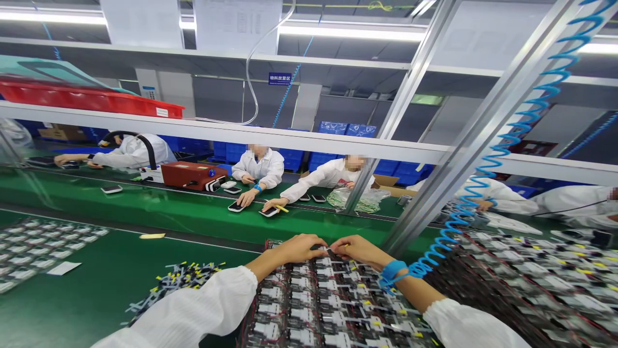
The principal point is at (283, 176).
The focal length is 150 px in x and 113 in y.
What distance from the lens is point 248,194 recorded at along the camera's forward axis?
2.604 ft

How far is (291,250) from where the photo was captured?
336 millimetres

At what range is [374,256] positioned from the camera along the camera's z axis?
29.8 cm

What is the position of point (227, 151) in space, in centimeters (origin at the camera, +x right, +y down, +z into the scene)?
(-141.9, -84.1, 385.1)

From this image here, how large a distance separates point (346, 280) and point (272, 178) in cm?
73.3

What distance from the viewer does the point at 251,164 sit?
3.887 ft

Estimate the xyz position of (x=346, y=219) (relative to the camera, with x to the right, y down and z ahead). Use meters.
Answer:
(0.352, 0.322, 0.851)

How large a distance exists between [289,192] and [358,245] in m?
0.482

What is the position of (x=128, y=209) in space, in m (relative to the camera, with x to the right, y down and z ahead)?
(-0.935, 0.266, 0.914)

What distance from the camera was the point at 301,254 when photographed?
342mm

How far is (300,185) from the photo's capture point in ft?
2.790

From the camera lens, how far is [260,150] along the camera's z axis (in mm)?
1032

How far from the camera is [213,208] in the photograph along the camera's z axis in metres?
0.773

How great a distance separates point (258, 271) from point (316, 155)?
3668 millimetres

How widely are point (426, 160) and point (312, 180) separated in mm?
600

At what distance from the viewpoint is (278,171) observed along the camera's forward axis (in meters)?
1.043
